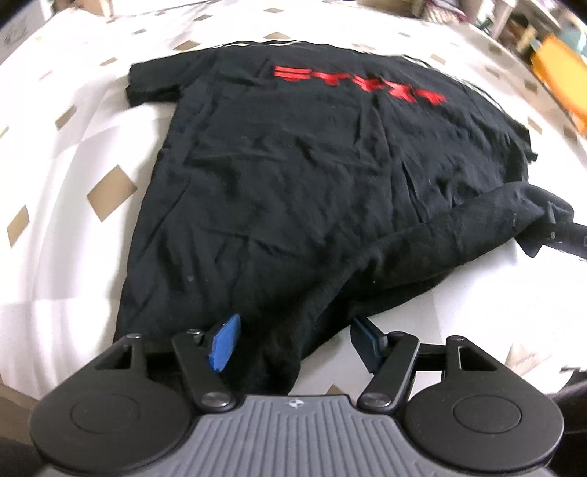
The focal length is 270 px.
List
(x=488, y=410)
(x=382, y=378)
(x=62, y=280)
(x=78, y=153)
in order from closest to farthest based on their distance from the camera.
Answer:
(x=488, y=410)
(x=382, y=378)
(x=62, y=280)
(x=78, y=153)

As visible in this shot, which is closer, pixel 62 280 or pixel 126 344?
pixel 126 344

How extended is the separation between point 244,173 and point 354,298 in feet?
0.401

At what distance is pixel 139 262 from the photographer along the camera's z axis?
0.560 feet

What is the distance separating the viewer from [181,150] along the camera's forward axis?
20.5 cm

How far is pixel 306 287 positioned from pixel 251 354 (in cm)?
5.6

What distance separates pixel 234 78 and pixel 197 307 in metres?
0.240

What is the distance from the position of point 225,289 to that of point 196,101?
0.630ft

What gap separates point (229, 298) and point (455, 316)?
16.6cm

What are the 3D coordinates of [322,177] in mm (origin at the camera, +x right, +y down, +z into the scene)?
(21, -61, 206)

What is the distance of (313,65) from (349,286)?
266 millimetres

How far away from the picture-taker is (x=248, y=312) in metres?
0.167

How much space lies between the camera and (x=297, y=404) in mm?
61

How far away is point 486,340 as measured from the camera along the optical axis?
0.177 metres

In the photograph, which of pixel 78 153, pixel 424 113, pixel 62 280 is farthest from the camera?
pixel 424 113

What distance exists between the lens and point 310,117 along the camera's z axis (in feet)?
0.754

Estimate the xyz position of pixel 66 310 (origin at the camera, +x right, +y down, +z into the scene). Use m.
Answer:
(-0.176, 0.041, 0.153)

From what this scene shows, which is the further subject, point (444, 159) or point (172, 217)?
point (444, 159)

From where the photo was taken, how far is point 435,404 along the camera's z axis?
0.182ft

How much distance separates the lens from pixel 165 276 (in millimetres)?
170

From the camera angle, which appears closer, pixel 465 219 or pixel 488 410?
pixel 488 410

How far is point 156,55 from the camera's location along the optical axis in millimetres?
332

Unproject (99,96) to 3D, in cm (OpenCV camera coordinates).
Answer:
(-26.1, -21.3, 24.8)
